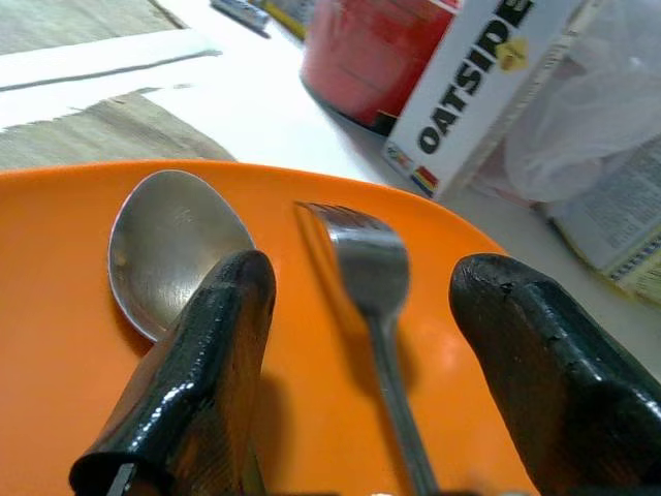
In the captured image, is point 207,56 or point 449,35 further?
point 207,56

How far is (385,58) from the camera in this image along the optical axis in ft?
0.757

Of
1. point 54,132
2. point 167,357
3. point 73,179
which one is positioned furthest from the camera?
point 54,132

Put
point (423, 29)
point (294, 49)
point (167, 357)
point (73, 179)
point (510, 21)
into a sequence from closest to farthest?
1. point (167, 357)
2. point (73, 179)
3. point (510, 21)
4. point (423, 29)
5. point (294, 49)

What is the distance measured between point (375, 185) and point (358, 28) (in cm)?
10.7

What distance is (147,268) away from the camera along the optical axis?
11.1 cm

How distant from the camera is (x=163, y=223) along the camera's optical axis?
119mm

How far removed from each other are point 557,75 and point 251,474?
0.211 m

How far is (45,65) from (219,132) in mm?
71

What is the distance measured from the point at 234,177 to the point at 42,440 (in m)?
0.095

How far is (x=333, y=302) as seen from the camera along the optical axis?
0.131 m

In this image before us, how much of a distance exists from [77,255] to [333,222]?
72mm

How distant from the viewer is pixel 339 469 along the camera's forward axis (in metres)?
0.098

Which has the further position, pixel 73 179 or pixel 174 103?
pixel 174 103

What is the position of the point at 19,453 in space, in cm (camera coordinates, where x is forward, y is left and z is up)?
(7.5, 5.5, -3.8)

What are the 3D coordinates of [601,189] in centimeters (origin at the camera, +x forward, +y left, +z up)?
(23.9, -15.9, 3.0)

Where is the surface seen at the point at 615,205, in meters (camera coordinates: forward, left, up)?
(0.233, -0.162, 0.020)

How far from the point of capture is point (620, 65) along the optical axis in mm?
188

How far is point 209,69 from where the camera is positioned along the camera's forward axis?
0.232 metres

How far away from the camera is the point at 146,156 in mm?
155

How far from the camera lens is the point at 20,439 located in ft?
0.250

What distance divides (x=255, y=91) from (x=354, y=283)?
0.156 meters

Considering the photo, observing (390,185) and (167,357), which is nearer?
(167,357)
